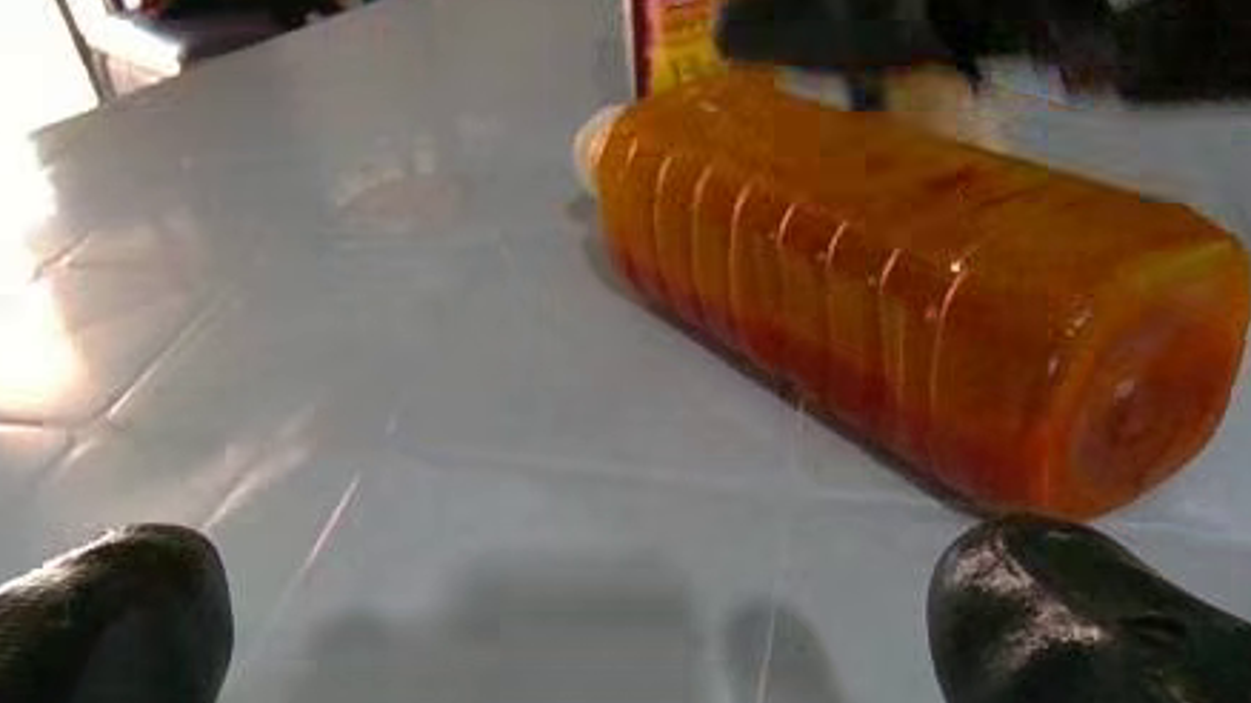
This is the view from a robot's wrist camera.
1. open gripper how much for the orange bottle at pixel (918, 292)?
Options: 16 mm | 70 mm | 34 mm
70 mm
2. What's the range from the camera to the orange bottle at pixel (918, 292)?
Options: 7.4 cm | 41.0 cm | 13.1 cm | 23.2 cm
23.2 cm
